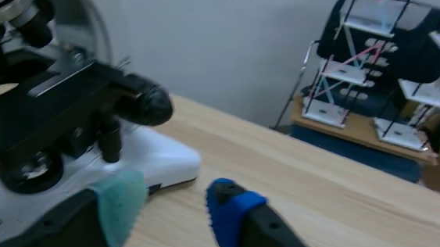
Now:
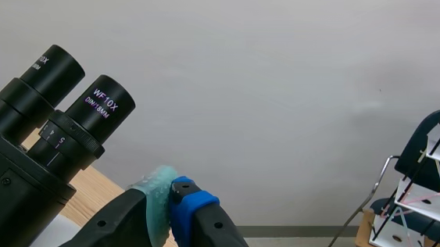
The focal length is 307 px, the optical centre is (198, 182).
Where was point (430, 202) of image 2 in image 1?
[345, 72]
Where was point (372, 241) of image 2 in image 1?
[304, 114]
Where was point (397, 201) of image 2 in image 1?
[321, 72]
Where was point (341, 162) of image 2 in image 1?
[271, 59]
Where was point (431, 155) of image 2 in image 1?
[344, 22]
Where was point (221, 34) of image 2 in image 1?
out of view
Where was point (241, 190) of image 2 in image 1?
[185, 98]
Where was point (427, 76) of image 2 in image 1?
out of view
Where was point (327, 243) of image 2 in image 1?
hidden
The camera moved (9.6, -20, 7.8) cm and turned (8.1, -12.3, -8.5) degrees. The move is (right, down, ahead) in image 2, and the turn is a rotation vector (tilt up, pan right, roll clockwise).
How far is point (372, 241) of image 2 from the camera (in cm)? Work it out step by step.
In image 1: (304, 114)
Lens distortion: small
Corrected for the turn = (304, 114) rotated by (-8.1, 12.3, 8.5) degrees = (389, 176)
Parallax in y = 176 - 241 = -65 px
Pixels from centre = 176 - 182 = -6 px
Depth = (focal length * move down - pixels from centre * move ahead) / parallax = (307 * (-20) - (-6) * 7.8) / (-65) = (-6140 - (-46.8)) / (-65) = -6093.2 / (-65) = 93.7 cm
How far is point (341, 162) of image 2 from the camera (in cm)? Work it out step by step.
In image 1: (271, 59)
Lens distortion: small
Corrected for the turn = (271, 59) rotated by (-8.1, 12.3, 8.5) degrees = (356, 116)
Parallax in y = 116 - 162 = -46 px
Pixels from centre = 116 - 182 = -66 px
Depth = (focal length * move down - pixels from centre * move ahead) / parallax = (307 * (-20) - (-66) * 7.8) / (-46) = (-6140 - (-514.8)) / (-46) = -5625.2 / (-46) = 122.3 cm
